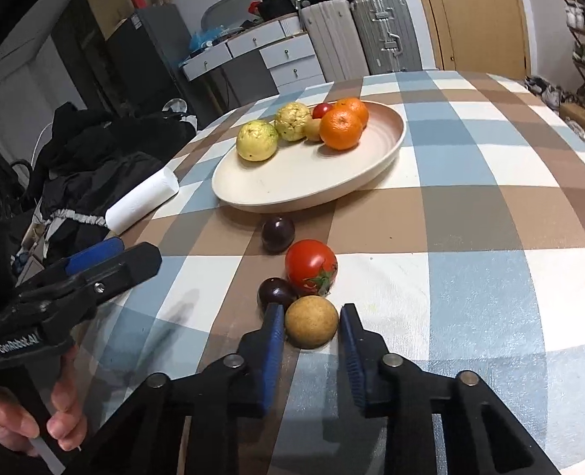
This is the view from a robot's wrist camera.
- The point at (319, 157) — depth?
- About 10.4 in
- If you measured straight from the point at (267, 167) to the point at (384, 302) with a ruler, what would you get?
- About 8.3 in
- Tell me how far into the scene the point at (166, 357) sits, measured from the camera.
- About 6.3 in
